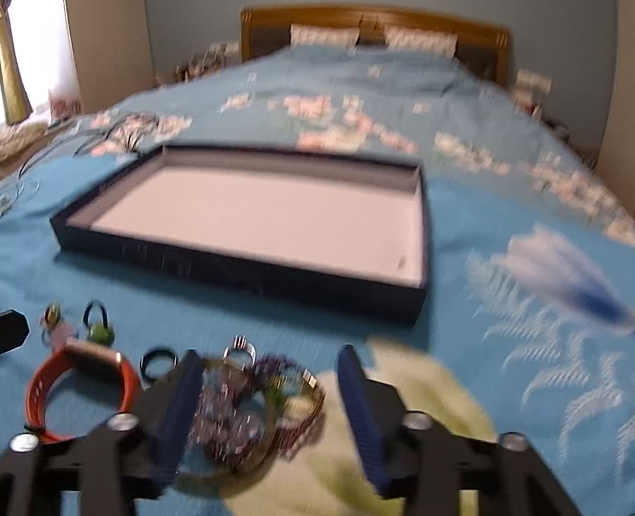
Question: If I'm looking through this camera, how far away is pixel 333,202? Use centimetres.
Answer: 30.9 centimetres

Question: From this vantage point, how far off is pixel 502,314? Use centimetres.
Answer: 20.4 centimetres

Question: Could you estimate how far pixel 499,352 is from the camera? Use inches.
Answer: 7.1 inches

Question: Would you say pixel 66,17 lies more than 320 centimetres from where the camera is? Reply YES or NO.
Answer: NO

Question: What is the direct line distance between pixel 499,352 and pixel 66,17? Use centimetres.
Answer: 277.2 centimetres

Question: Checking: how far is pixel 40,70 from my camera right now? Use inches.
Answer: 64.6 inches

